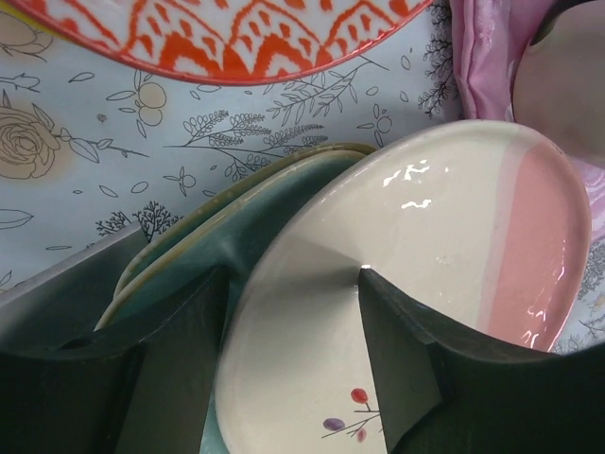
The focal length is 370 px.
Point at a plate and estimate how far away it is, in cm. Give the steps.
Pixel: (467, 212)
Edges: (216, 405), (578, 177)
Span in the image = sqrt((578 - 216)^2 + (405 - 177)^2) = 428 px
Actual span ≈ 18.9 cm
Distance from the camera = focal length * actual span / span in the image = 370 * 18.9 / 428 = 16.3 cm
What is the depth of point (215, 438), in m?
0.157
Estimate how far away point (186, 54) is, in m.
0.065
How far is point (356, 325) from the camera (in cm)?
16.2
